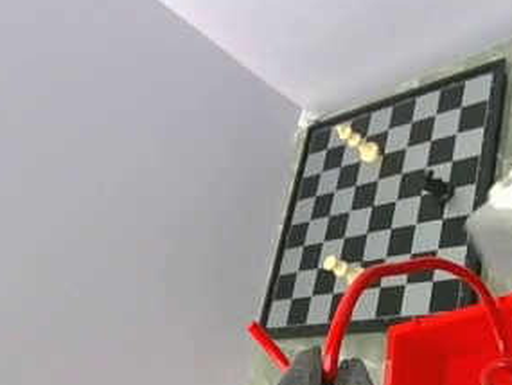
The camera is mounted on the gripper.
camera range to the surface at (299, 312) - 84.2cm
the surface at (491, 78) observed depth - 78.0cm
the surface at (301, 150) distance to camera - 102.6cm
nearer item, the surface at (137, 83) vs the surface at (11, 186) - the surface at (11, 186)
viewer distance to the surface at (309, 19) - 92.5cm
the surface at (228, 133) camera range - 97.8cm
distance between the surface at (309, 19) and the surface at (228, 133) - 18.3cm
